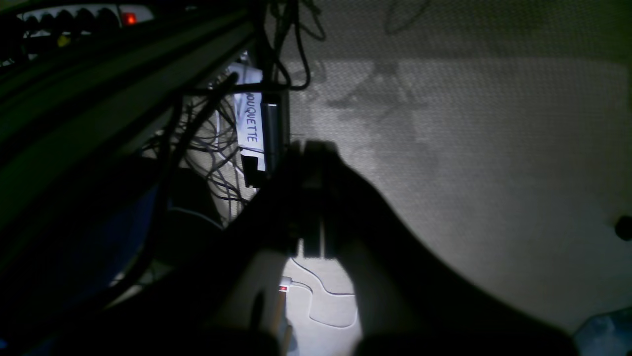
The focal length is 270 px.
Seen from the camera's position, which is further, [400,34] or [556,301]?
[556,301]

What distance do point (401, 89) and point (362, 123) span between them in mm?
93

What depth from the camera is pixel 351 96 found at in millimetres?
503

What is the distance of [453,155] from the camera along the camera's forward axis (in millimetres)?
560

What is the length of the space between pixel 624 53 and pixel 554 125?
14.3cm

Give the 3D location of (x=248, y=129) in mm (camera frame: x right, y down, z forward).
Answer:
(-119, -87, 482)

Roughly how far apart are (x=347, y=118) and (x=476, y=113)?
0.802ft

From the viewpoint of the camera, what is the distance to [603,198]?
0.60 meters

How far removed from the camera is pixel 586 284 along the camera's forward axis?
0.76 meters

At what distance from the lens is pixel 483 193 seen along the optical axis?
1.991 feet

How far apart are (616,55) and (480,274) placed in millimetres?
571

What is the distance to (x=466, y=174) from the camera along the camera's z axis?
0.58 metres

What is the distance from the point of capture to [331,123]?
532mm

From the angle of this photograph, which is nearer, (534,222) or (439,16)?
(439,16)

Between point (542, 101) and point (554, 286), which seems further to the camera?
point (554, 286)

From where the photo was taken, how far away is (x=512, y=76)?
0.47 metres

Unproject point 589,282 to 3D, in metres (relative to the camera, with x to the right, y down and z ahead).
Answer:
(0.780, 0.295, 0.757)

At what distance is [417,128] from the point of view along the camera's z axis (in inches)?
20.94

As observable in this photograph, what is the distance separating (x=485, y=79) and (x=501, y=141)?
13.7 cm

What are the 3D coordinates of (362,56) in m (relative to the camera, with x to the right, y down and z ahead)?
(0.080, -0.210, 0.466)

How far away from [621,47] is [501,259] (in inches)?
20.44
